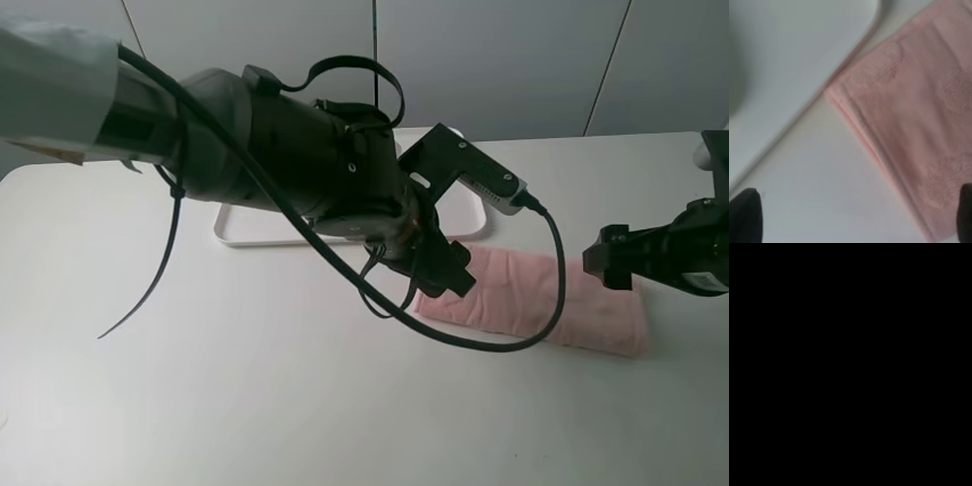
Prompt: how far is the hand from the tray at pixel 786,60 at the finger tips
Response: 142 mm

